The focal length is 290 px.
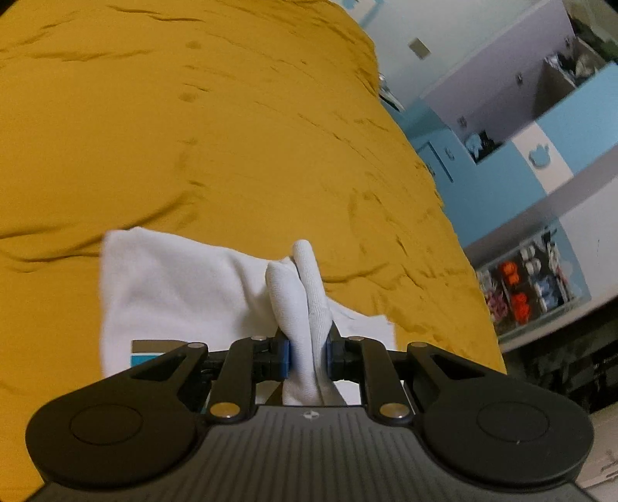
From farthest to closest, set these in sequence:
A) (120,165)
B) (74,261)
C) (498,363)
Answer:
(498,363) > (120,165) > (74,261)

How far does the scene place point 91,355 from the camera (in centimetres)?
15.0

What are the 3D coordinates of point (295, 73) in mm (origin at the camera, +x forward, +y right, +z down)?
(647, -44, -493)

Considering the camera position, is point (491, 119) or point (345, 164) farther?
point (491, 119)

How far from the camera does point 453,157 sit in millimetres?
1639

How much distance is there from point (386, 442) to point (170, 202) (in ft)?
0.899

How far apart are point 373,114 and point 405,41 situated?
1.171 m

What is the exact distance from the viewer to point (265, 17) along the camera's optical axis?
829 millimetres

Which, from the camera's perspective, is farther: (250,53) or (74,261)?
(250,53)

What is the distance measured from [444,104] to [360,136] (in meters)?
1.291

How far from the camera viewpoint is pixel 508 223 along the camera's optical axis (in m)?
1.387

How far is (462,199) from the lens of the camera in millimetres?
1585

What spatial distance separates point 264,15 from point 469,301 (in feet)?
4.027

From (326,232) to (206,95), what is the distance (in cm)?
29.3

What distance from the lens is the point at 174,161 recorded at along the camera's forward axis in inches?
11.32

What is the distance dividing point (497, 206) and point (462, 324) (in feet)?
4.222

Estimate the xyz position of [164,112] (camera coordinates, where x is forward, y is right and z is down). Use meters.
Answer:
(0.315, -0.199, -0.199)

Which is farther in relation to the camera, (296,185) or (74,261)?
(296,185)

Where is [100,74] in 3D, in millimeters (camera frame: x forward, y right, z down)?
(267, -309, -271)

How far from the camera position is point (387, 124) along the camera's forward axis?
89.0cm

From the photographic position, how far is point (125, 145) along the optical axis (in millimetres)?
254

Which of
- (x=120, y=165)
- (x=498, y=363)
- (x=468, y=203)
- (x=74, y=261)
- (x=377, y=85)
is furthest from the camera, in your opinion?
(x=468, y=203)

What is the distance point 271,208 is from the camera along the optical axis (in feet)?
1.156
